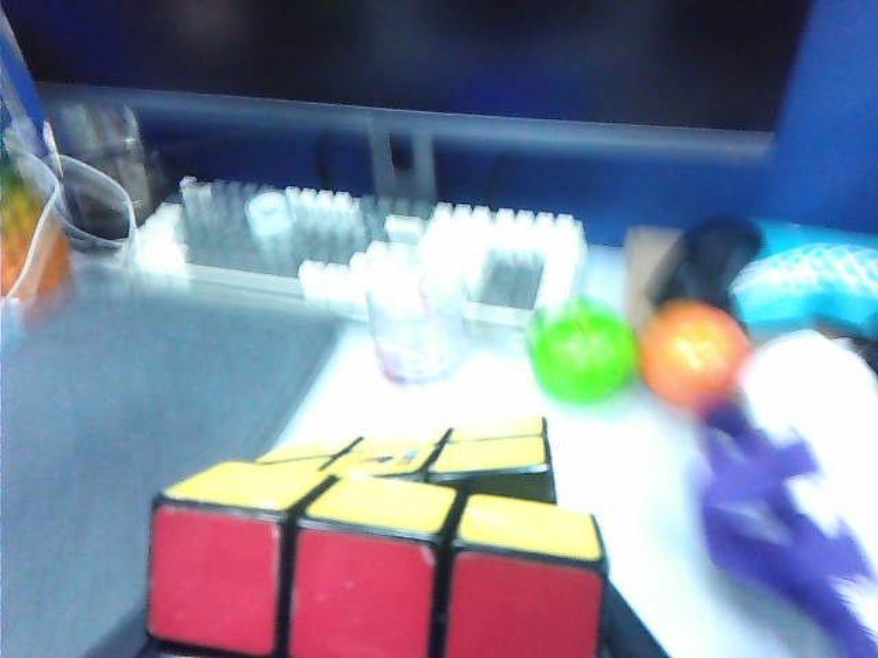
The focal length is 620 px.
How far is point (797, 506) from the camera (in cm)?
33.5
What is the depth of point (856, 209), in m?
0.56
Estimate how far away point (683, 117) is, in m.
0.44
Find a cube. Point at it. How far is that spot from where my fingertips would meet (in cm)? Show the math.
Where the fingertips would meet: pixel (388, 569), depth ≈ 9.6 cm
Cube: pixel (528, 568), depth ≈ 6.8 cm
Forward = object depth - fingertip depth = 6.8 - 9.6 = -2.8 cm
Right of the fingertips ≈ 1.8 cm
Down from the fingertips ≈ -1.1 cm
Straight-line distance = √(forward² + right² + down²) = √((-2.8)² + 1.8² + (-1.1)²) = 3.5 cm
